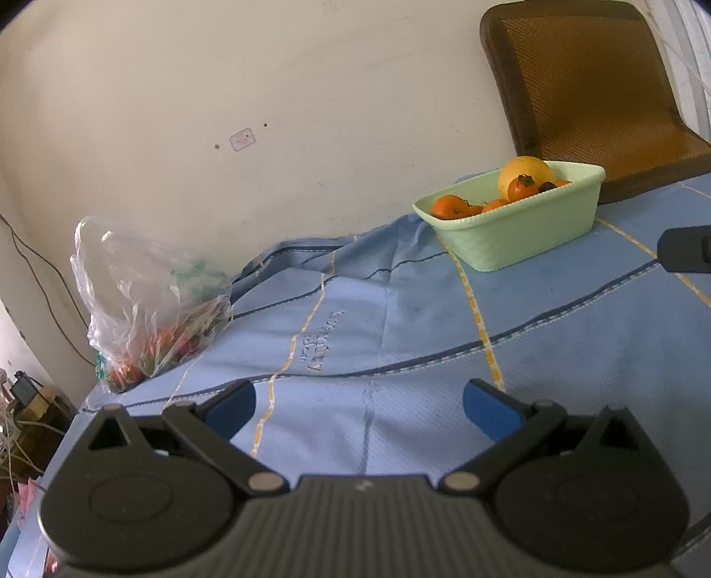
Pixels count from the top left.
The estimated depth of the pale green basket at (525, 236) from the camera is 24.0 centimetres.
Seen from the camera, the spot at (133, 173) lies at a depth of 40.2 centimetres.
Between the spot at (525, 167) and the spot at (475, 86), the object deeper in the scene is the spot at (475, 86).
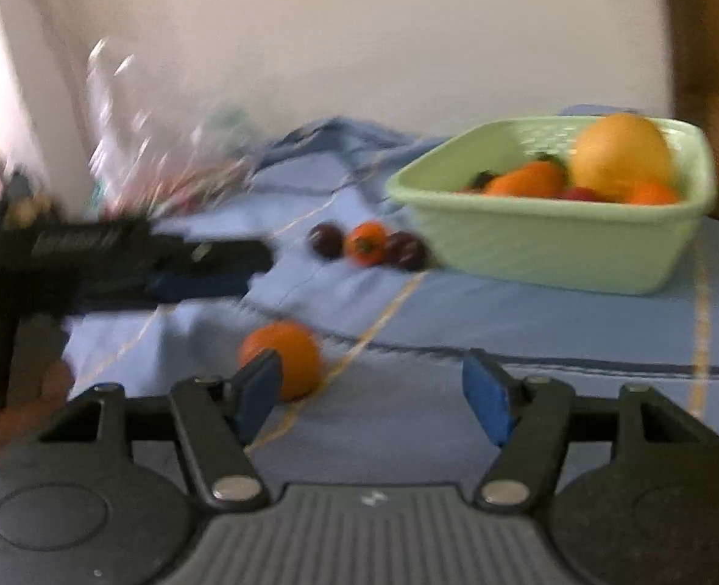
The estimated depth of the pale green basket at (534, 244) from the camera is 20.8 centimetres.
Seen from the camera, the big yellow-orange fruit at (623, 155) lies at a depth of 21.7 centimetres.
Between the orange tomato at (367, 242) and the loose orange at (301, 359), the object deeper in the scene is the orange tomato.
